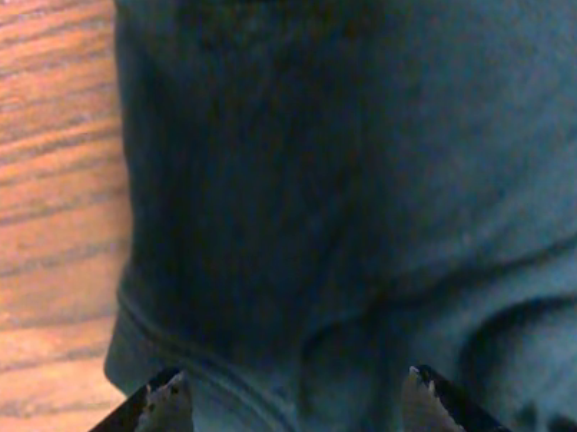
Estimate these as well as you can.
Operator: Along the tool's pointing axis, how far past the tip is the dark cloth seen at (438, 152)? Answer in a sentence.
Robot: That'd be 36 mm.
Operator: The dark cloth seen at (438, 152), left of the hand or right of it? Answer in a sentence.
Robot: It's right for the dark cloth seen at (438, 152).
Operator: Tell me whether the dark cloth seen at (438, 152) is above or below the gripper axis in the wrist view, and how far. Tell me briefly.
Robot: A correction of 39 mm up.
